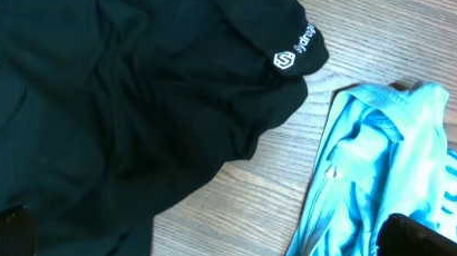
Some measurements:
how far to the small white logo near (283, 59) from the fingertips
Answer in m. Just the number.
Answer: 0.250
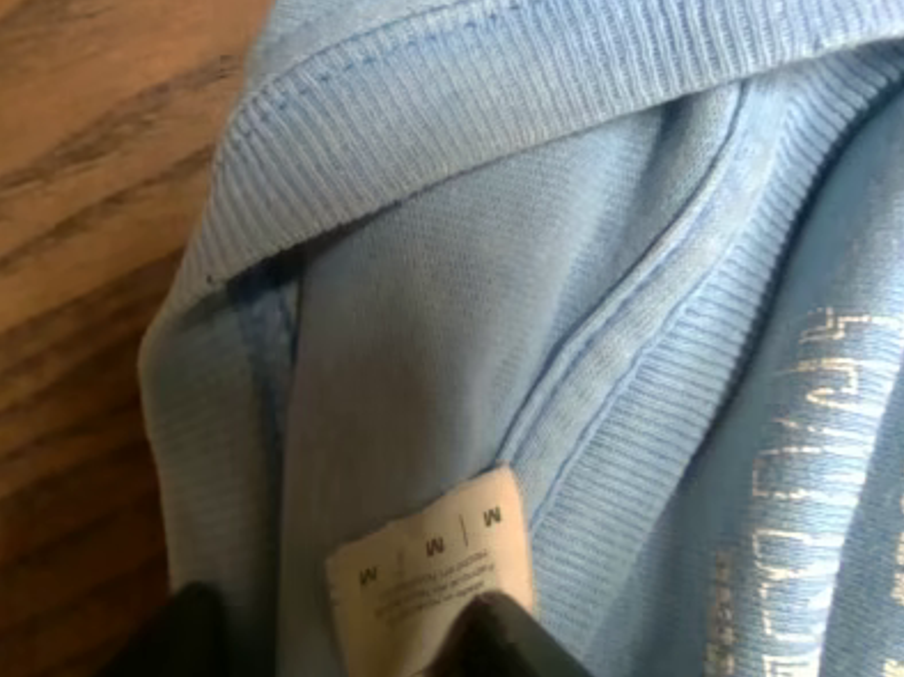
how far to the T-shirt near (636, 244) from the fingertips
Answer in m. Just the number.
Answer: 0.059
